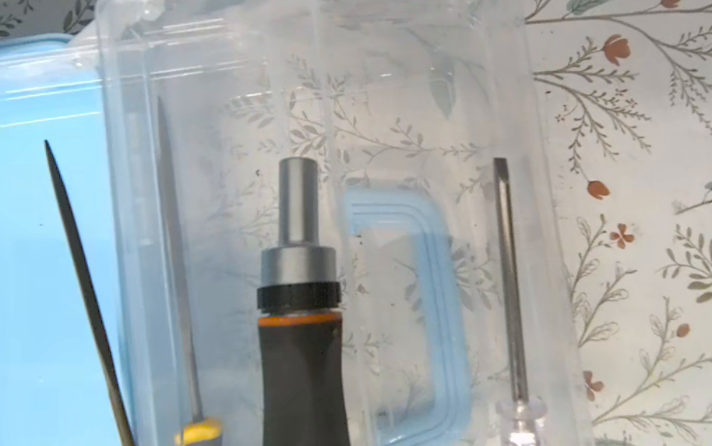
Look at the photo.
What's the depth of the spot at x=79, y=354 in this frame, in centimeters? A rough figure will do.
It's roughly 28 centimeters from the lens.
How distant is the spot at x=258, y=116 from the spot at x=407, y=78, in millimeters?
~83 millimeters
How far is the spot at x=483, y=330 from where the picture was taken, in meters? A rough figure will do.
Depth: 0.27 meters.
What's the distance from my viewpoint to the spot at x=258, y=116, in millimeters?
I'd estimate 283 millimeters.
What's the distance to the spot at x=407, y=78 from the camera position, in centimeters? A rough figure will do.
28 centimeters, roughly.
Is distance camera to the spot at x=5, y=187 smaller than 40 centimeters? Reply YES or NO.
YES
